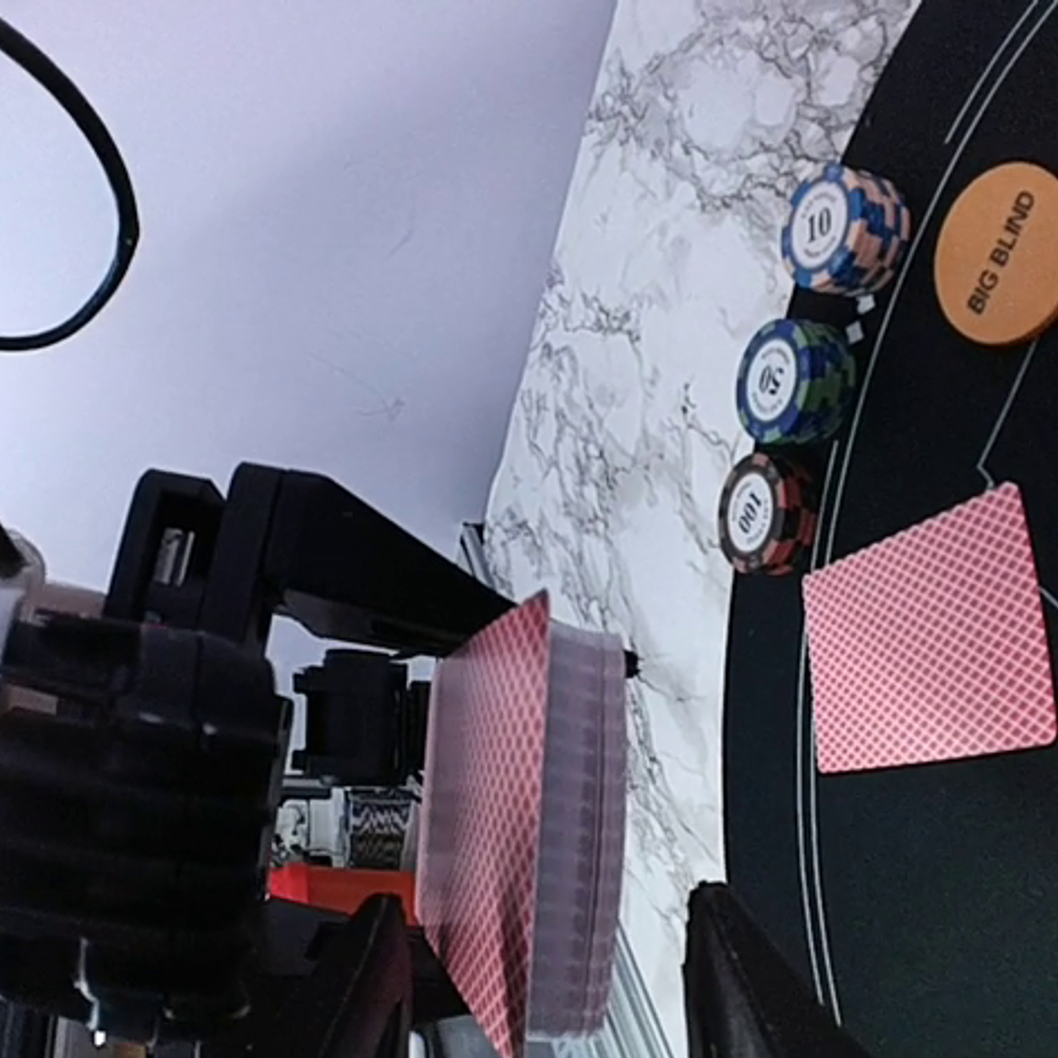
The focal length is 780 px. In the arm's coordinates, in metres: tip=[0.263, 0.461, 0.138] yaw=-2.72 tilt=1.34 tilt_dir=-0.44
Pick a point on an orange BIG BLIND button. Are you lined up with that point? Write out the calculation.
Orange BIG BLIND button: pixel (1011, 236)
Spot straight below the gripper: (565, 924)
Offset right in the picture ≈ 0.027 m
Offset up in the picture ≈ 0.141 m
Picture right, in the arm's axes = (cos(yaw), sin(yaw)) = (cos(-2.72), sin(-2.72)) = (-0.912, -0.409)
Picture up, in the arm's axes = (-sin(yaw), cos(yaw)) = (0.409, -0.912)
Move = offset right × picture right + offset up × picture up = 0.027 × (-0.912, -0.409) + 0.141 × (0.409, -0.912) = (0.033, -0.140) m
New position = tip + move = (0.263, 0.461) + (0.033, -0.140) = (0.296, 0.321) m
Distance to move = √(0.033² + (-0.140)²) = 0.144 m
Lined up (within 0.02 m)? 0.144 ≥ 0.02, so no
